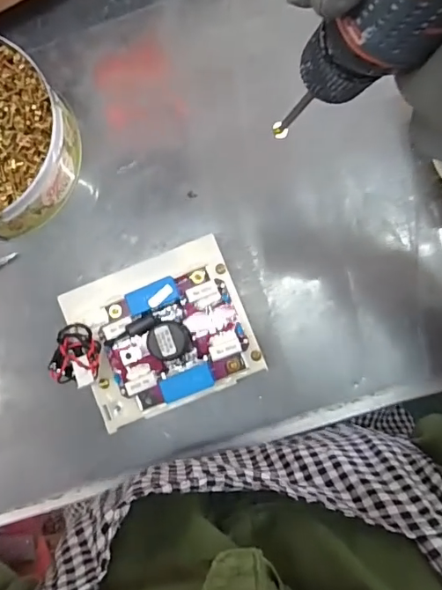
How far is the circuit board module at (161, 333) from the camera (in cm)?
37.3
